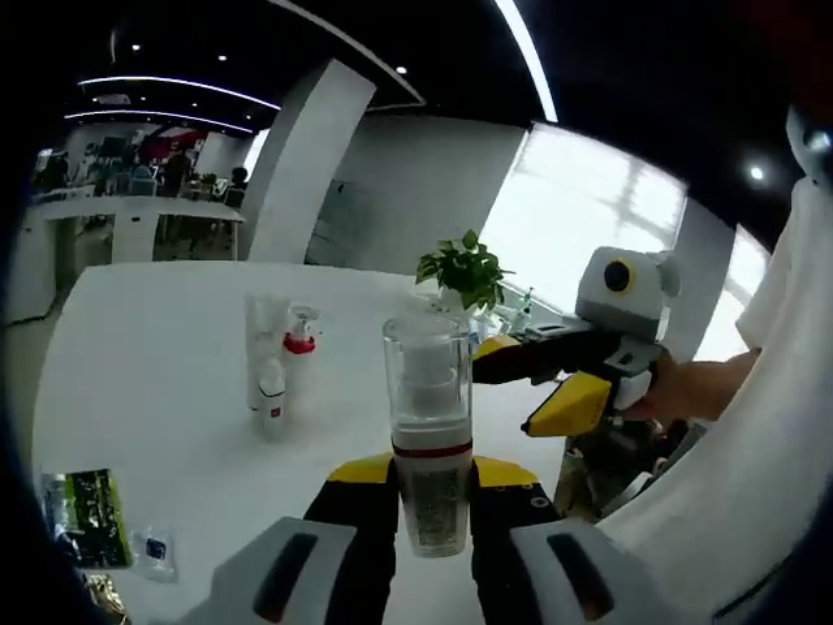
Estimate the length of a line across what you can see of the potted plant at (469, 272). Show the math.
True size ≈ 28.9 cm
Edge pixels: (440, 299), (491, 253)
Size in the image = √((491 − 440)² + (299 − 253)²) = 69 px
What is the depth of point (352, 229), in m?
3.177
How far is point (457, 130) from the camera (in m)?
2.428
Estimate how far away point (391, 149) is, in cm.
282.9
